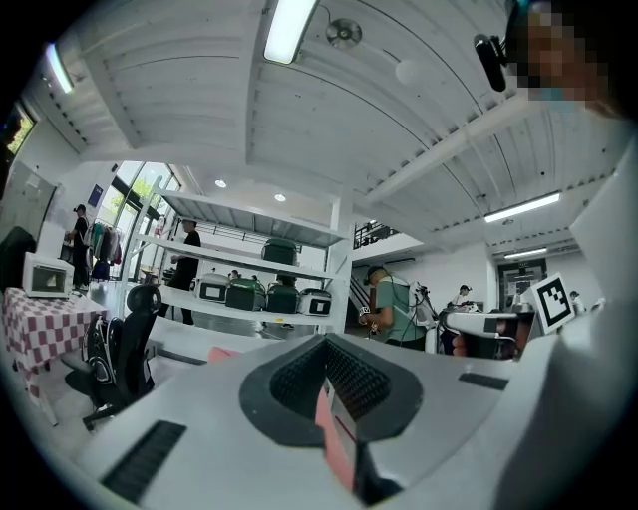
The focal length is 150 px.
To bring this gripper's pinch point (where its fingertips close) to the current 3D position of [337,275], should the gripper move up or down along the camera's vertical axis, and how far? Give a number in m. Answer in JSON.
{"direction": "down", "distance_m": 0.110}

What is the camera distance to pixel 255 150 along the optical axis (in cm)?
160.6

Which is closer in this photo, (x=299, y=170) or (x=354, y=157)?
(x=354, y=157)

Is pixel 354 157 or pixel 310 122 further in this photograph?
pixel 354 157

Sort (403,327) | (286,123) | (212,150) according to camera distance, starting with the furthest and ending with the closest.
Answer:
1. (212,150)
2. (286,123)
3. (403,327)

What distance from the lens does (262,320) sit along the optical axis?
105.1 cm

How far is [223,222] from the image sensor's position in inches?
58.65

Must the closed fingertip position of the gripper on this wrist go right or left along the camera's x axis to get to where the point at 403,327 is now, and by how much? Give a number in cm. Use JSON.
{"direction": "right", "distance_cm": 64.7}

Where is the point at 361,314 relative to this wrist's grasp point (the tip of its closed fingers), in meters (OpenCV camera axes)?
(0.370, 0.485, 1.235)

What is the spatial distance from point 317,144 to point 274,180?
28.35 inches

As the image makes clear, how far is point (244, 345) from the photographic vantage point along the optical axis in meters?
1.233

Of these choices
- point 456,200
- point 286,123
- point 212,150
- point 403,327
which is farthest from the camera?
point 456,200

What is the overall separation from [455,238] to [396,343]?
296.1 cm

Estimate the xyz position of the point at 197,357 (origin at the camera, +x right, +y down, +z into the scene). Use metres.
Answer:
(-0.934, 0.759, 0.824)

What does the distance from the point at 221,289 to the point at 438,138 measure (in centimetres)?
254.0

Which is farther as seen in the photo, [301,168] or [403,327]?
[301,168]

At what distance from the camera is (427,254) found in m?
3.722

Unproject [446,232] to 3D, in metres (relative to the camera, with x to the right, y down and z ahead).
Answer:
(2.612, -0.518, 2.607)

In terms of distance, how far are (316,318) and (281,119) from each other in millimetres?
1985

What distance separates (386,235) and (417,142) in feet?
10.890

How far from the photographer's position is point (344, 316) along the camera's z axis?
1.307m

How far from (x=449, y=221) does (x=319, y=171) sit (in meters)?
2.598

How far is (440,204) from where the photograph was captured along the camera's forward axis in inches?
79.04

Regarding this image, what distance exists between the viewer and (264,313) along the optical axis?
45.05 inches

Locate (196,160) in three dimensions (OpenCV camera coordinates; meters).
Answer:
(-1.613, -1.255, 1.425)

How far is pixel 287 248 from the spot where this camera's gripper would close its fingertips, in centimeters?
124.0

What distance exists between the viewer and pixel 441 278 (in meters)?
3.262
